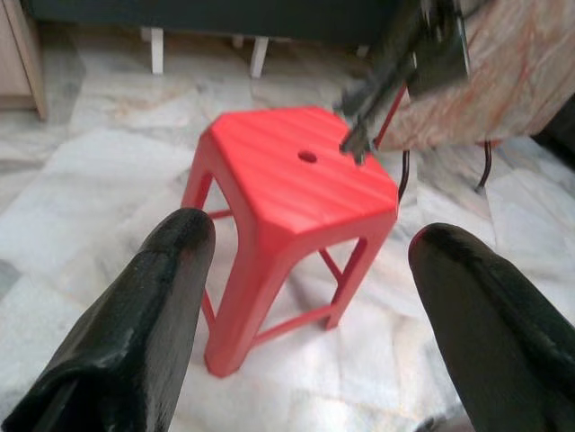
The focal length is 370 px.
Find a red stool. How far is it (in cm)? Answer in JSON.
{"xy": [300, 198], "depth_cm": 53.3}
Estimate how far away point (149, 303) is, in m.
0.061
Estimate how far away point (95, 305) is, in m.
0.063
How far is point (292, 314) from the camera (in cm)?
89.3
